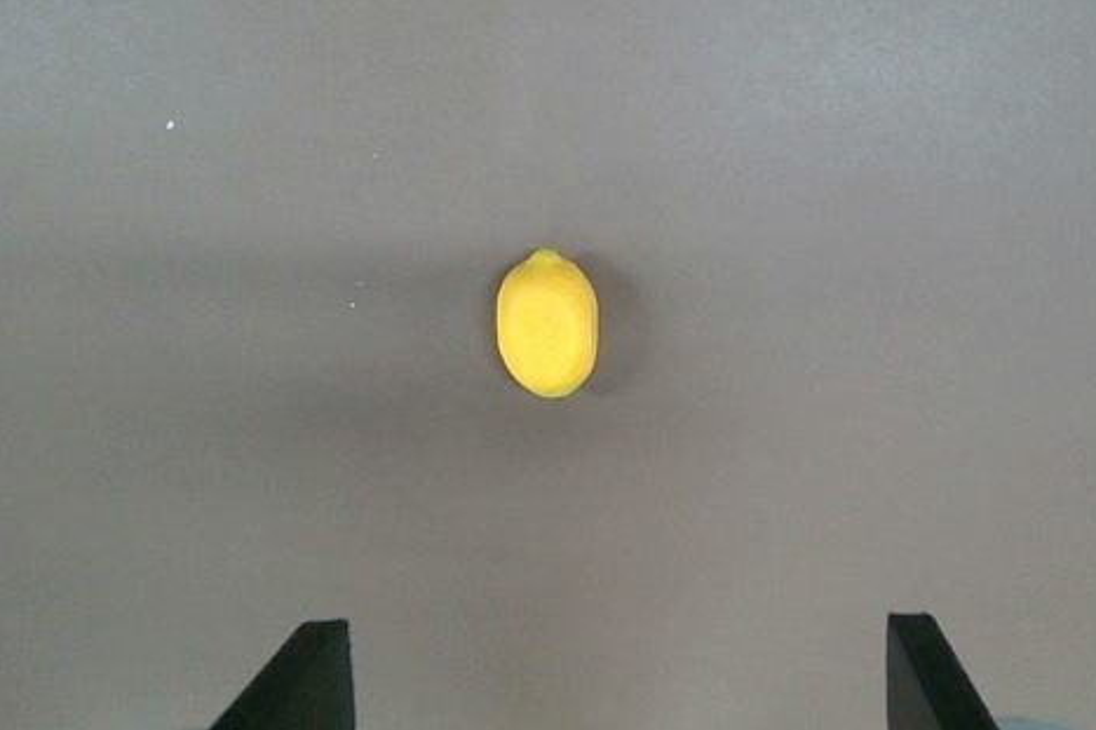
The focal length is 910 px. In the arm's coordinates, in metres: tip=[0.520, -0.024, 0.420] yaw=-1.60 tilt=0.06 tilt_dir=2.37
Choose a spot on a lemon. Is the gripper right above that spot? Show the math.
Lemon: pixel (545, 299)
Where the gripper would land: (681, 290)
Offset right in the picture ≈ -0.078 m
Offset up in the picture ≈ 0.004 m
Picture right, in the arm's axes = (cos(yaw), sin(yaw)) = (cos(-1.60), sin(-1.60)) = (-0.029, -1.000)
Picture up, in the arm's axes = (-sin(yaw), cos(yaw)) = (1.000, -0.029)
Move = offset right × picture right + offset up × picture up = -0.078 × (-0.029, -1.000) + 0.004 × (1.000, -0.029) = (0.006, 0.078) m
Target = tip + move = (0.520, -0.024) + (0.006, 0.078) = (0.526, 0.054) m
Distance to move = √(0.006² + 0.078²) = 0.078 m
Lined up (within 0.02 m)? 0.078 ≥ 0.02, so no
